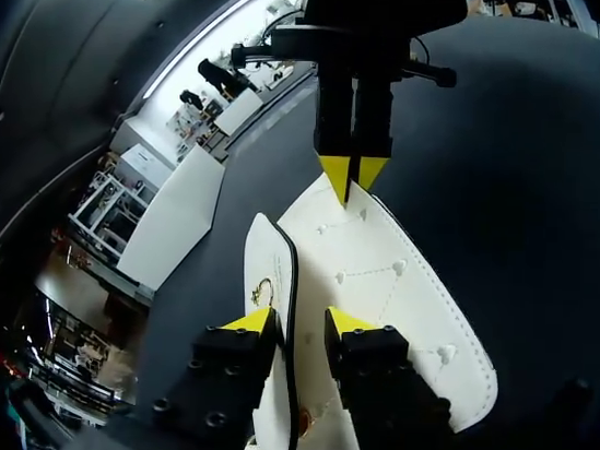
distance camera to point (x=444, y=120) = 0.214 m
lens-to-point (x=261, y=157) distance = 0.580 m
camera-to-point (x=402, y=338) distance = 0.075 m
